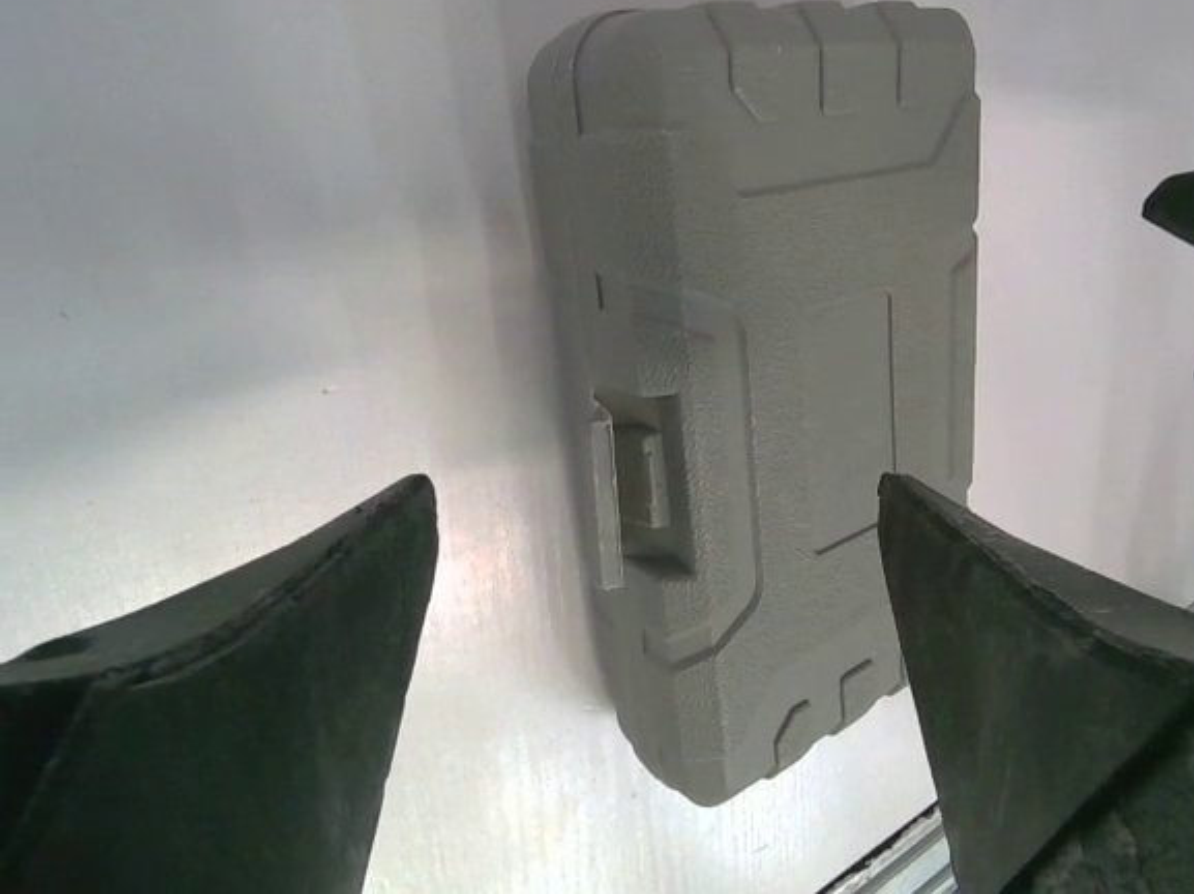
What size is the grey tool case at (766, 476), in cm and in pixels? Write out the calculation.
Physical size ≈ 19.1 cm
Edges: (750, 4), (777, 773)
Apparent size = sqrt((777 - 750)^2 + (773 - 4)^2) = 769 px
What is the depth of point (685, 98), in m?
0.16
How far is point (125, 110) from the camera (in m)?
0.14
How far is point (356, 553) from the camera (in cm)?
11.1
